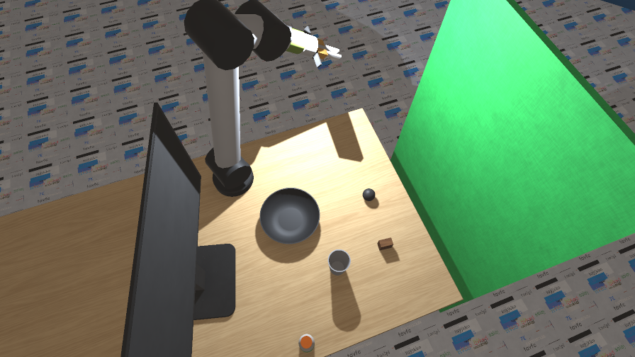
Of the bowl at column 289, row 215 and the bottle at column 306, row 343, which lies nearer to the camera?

the bottle

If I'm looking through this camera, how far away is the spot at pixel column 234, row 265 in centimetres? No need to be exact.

114 cm

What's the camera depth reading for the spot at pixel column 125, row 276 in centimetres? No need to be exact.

113 cm

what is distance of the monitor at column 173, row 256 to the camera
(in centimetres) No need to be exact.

84 cm

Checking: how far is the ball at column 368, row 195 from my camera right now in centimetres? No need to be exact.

122 cm

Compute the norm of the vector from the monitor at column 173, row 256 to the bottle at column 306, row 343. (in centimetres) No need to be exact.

41 cm

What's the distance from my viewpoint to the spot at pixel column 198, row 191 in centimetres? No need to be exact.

108 cm

